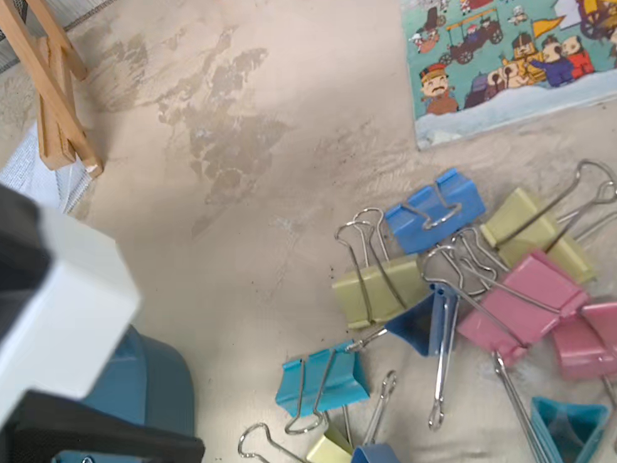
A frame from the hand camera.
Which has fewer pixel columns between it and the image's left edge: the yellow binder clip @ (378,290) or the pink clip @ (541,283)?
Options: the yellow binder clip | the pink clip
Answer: the yellow binder clip
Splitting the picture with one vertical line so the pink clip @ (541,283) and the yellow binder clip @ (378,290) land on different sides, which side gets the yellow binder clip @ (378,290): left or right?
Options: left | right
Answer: left
